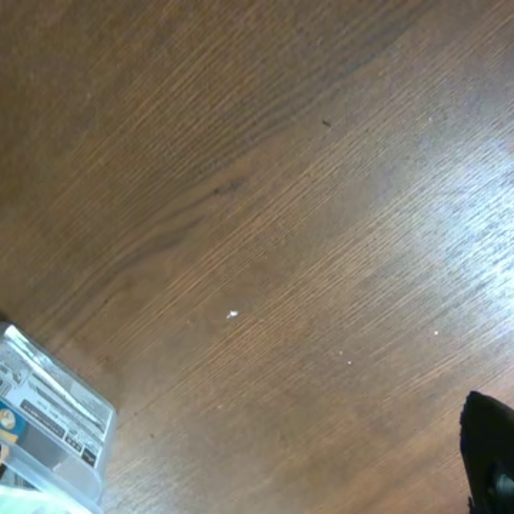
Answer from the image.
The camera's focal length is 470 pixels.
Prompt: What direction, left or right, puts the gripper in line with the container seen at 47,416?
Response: left

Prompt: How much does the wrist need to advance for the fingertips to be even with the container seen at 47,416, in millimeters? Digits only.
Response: 134

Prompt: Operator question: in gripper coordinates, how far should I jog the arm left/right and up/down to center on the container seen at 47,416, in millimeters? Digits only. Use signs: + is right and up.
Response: (-92, -126)

